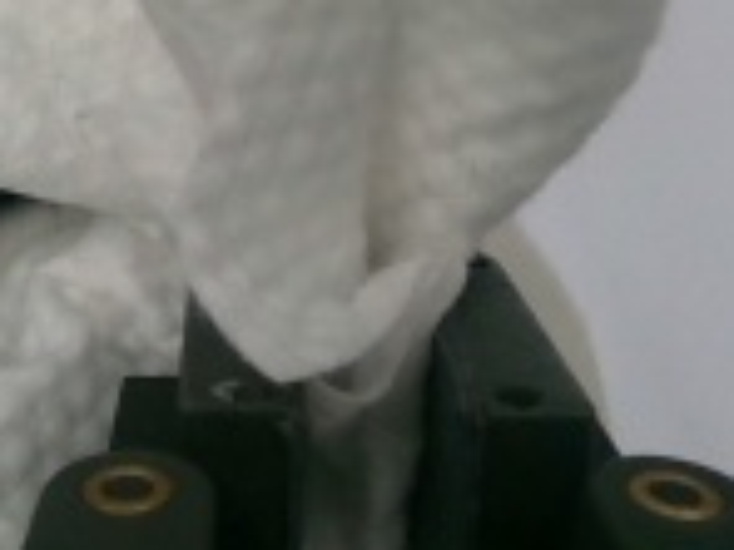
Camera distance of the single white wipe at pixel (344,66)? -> 7.6 centimetres
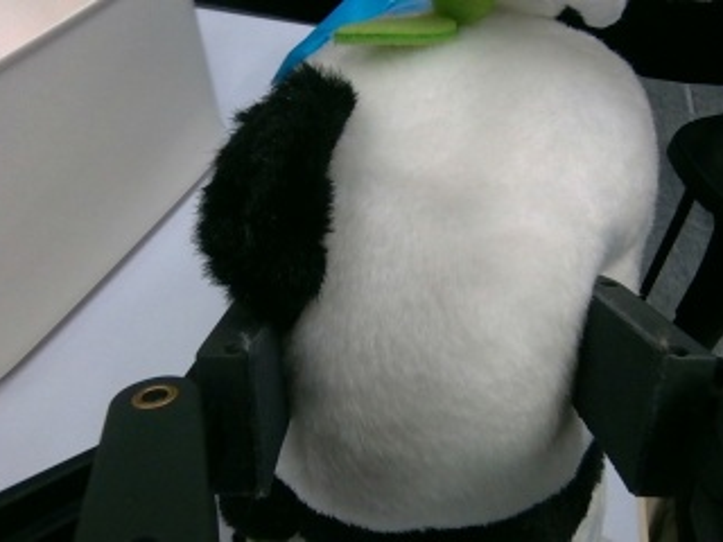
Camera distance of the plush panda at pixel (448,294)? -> 8.0 centimetres
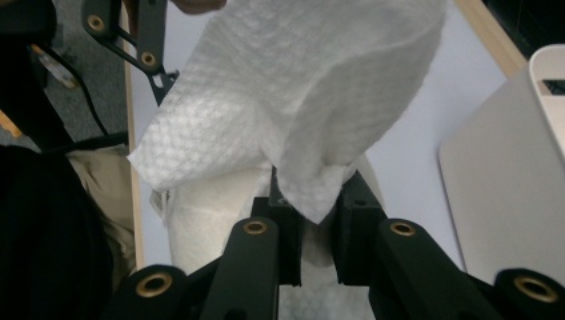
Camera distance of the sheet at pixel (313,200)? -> 7.7 centimetres
